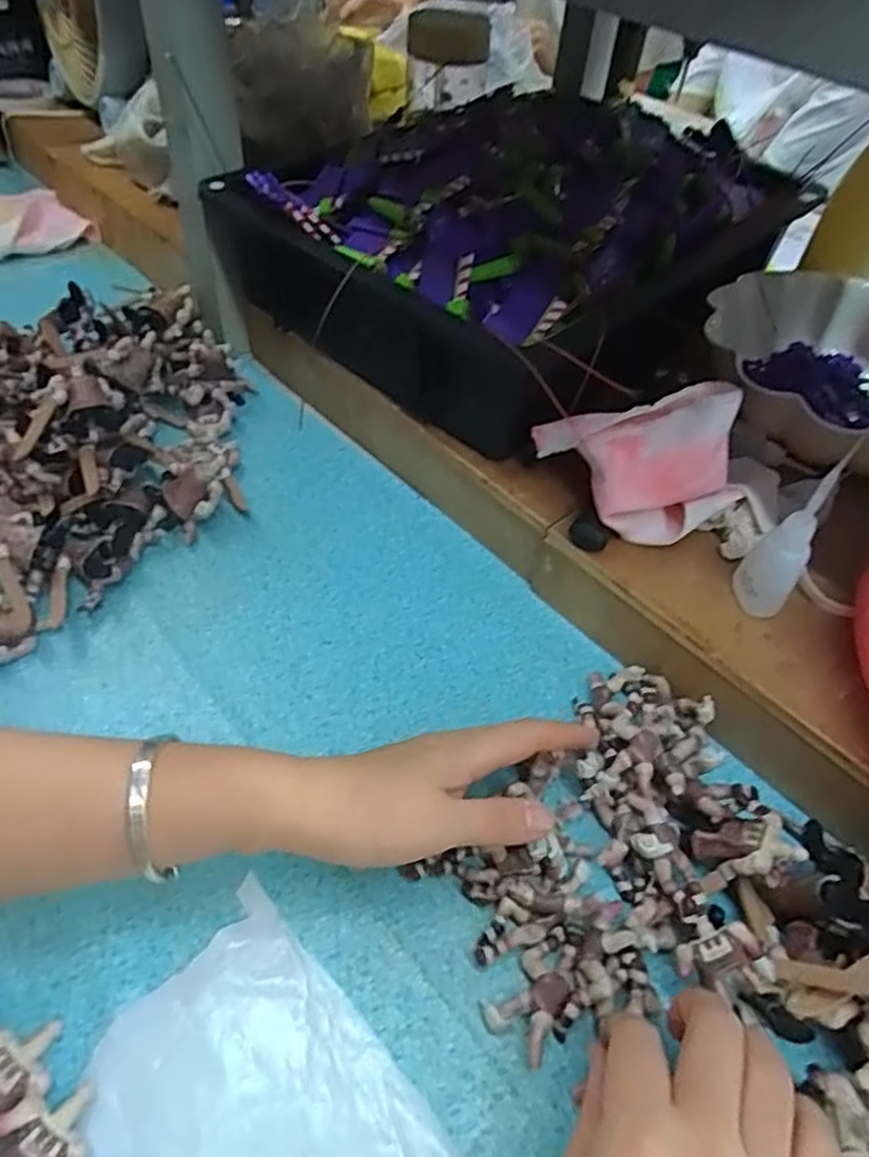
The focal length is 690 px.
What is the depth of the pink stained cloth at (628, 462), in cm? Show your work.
Opposite edges: (531, 438), (730, 438)
Actual size: about 11.9 cm
Apparent size = 730 - 531 = 199 px
Depth = focal length * actual size / apparent size = 690 * 11.9 / 199 = 41.3 cm
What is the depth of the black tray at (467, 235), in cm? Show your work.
Opposite edges: (312, 345), (812, 184)
Actual size: about 40.6 cm
Apparent size = sqrt((812 - 312)^2 + (345 - 184)^2) = 525 px
Depth = focal length * actual size / apparent size = 690 * 40.6 / 525 = 53.4 cm
